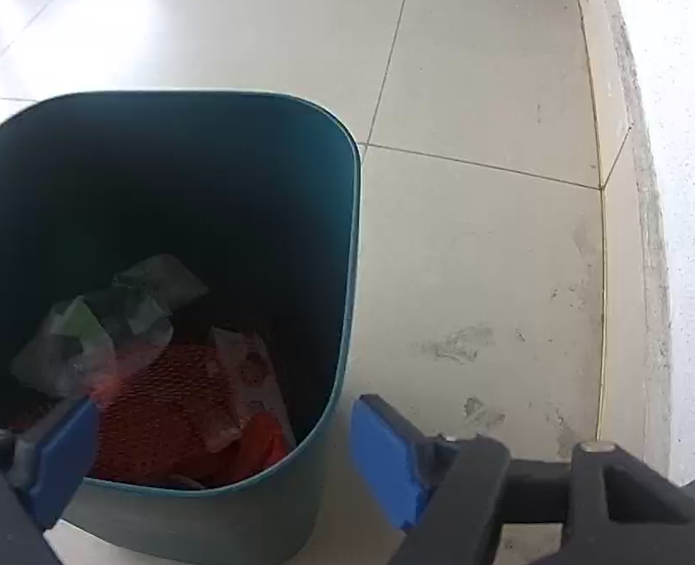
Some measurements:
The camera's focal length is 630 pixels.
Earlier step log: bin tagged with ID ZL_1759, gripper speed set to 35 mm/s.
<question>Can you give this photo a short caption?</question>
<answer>Gripper over a bin on a tiled floor</answer>
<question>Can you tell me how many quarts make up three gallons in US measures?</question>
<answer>Three US gallons make 12 quarts.</answer>
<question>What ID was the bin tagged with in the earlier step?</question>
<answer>The bin was tagged with ID ZL_1759.</answer>
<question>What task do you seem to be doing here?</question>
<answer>Possibly handling a trash bin or its contents</answer>
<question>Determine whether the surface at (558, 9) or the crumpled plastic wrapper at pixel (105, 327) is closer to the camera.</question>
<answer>The crumpled plastic wrapper at pixel (105, 327)</answer>
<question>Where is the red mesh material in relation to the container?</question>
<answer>Inside it, near the bottom</answer>
